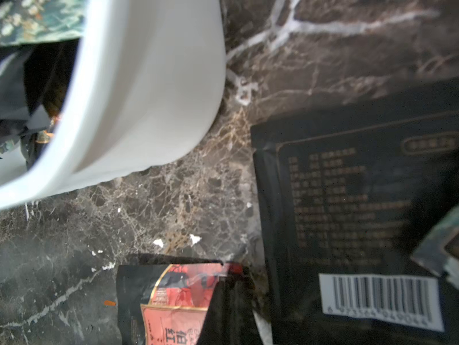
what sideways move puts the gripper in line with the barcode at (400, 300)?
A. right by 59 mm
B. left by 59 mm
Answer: A.
